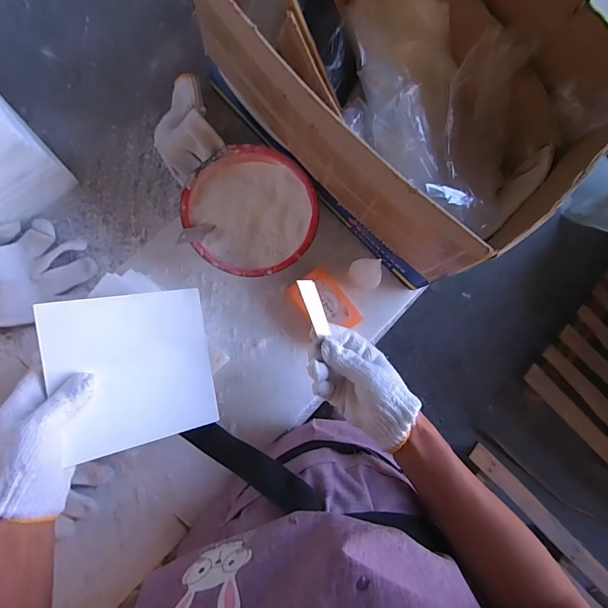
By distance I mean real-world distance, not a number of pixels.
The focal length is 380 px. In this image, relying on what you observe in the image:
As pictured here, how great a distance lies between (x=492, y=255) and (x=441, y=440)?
0.610 feet

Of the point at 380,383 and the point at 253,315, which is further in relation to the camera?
the point at 253,315

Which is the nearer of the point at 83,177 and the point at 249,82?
the point at 249,82

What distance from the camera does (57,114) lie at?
0.538 m

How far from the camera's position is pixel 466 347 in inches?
52.61

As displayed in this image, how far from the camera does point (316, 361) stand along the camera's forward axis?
0.398 m

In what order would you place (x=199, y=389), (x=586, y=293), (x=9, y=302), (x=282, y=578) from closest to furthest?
1. (x=282, y=578)
2. (x=199, y=389)
3. (x=9, y=302)
4. (x=586, y=293)

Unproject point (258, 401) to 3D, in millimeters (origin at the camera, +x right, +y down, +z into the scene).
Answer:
(-59, 129, 502)

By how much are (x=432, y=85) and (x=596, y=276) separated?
114.6 centimetres

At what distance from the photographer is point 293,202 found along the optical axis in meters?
0.502

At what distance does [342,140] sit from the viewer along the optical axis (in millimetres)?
361

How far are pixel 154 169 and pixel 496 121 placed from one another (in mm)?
458

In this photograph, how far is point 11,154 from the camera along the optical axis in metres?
0.413

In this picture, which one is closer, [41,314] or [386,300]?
[41,314]

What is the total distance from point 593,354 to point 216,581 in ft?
4.603

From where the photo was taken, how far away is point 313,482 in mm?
371

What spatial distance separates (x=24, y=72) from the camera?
1.762ft

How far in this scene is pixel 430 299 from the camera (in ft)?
4.396

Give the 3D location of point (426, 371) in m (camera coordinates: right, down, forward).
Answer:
(0.441, 0.245, 1.341)

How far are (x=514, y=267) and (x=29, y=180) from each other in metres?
1.328

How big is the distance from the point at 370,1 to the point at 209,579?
638 mm

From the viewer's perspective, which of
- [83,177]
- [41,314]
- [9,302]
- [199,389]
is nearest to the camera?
[41,314]

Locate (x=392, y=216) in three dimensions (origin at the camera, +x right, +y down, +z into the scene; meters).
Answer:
(0.096, -0.093, 0.409)
